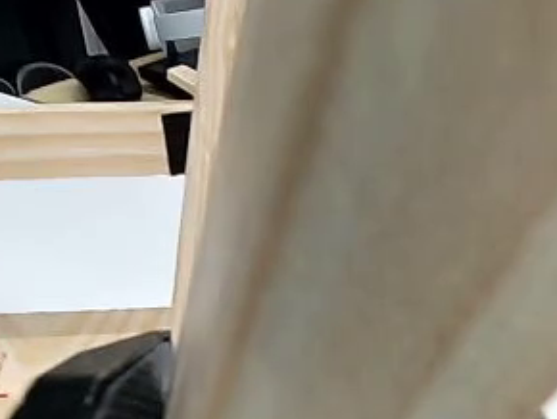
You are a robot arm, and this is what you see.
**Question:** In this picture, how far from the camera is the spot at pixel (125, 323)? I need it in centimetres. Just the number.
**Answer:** 27.6

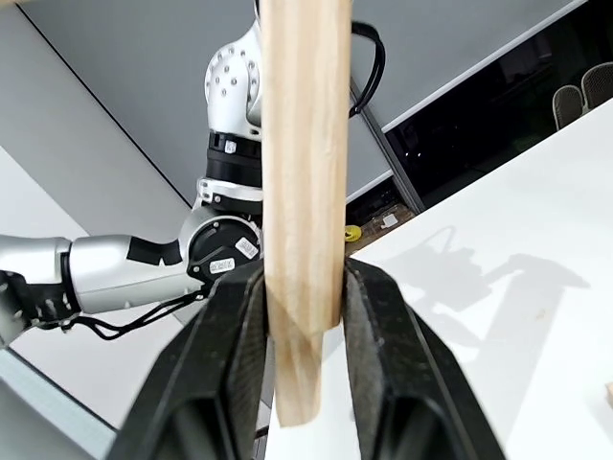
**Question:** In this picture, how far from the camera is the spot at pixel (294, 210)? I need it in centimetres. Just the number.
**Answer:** 8.3

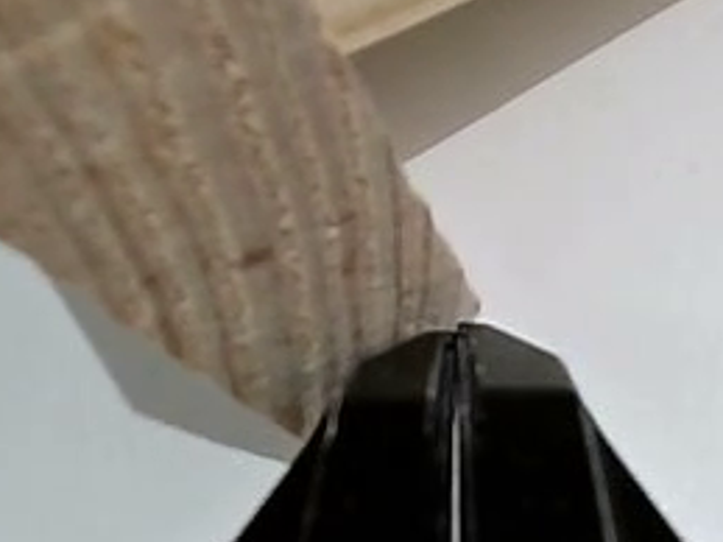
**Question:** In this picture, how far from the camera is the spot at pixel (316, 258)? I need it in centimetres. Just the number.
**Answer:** 8.3

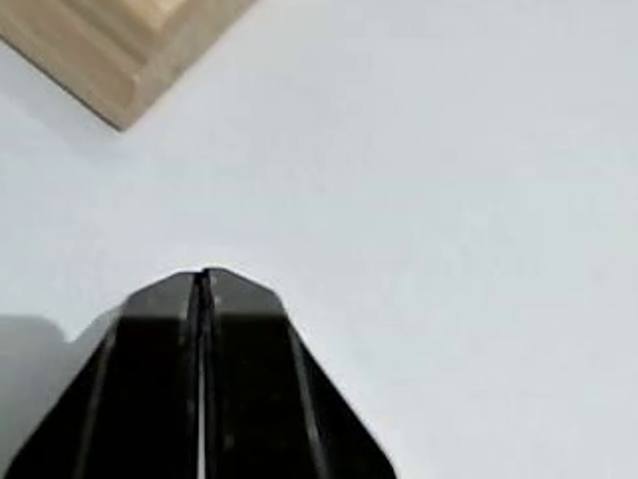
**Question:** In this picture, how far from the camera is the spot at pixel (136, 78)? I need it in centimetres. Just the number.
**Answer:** 9.4

